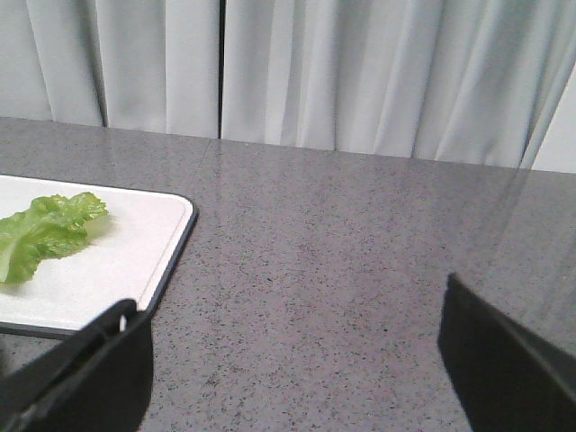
The distance from the camera to the lettuce near (45, 233) is 0.466m.
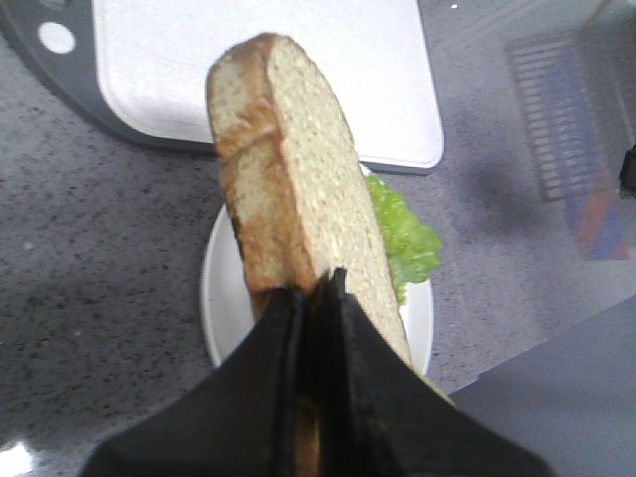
The distance from the camera to the bread near (289, 169) is 0.121m.
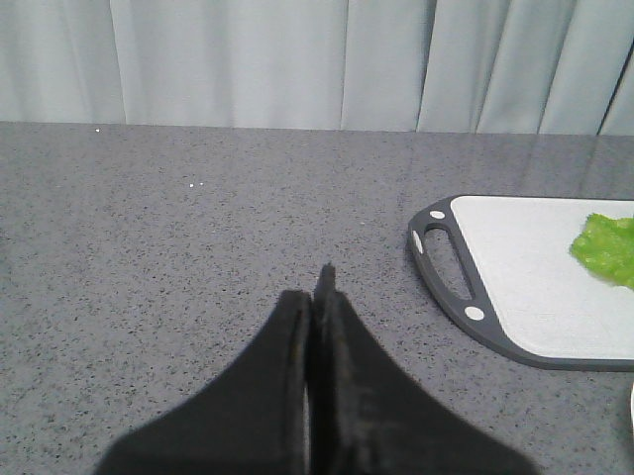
The distance from the camera to the lettuce near (605, 246) is 0.468m.
